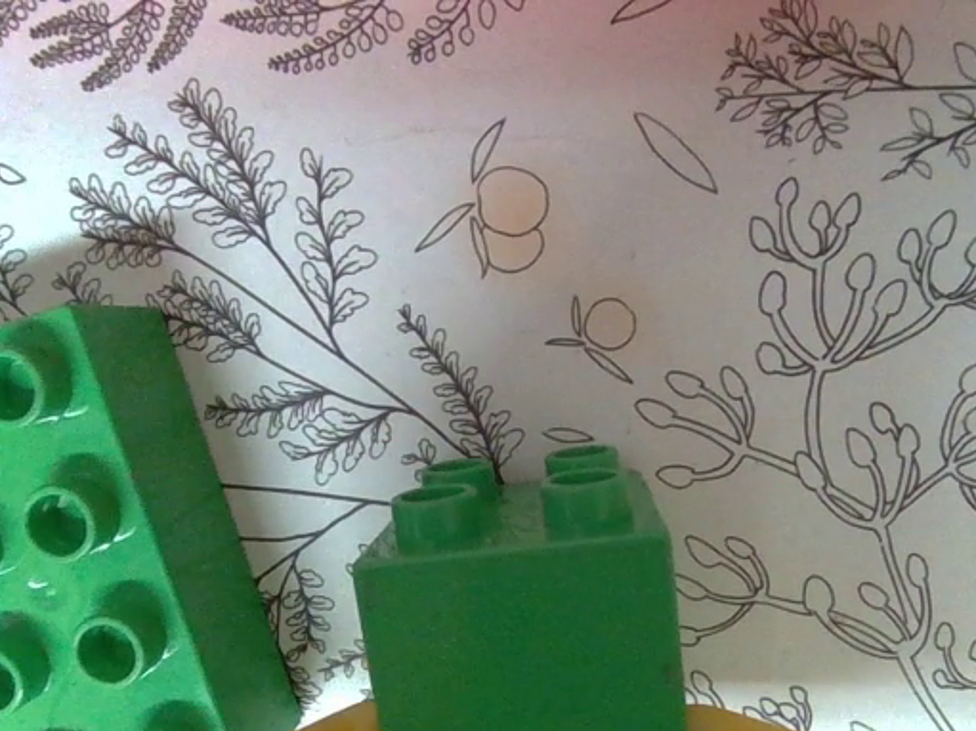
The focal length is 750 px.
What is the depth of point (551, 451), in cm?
10.3
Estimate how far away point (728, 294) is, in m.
0.10
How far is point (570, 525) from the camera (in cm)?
7.7
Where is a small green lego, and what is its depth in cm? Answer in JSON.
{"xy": [530, 707], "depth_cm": 7.6}
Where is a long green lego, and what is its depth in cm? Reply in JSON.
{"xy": [71, 592], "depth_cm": 8.9}
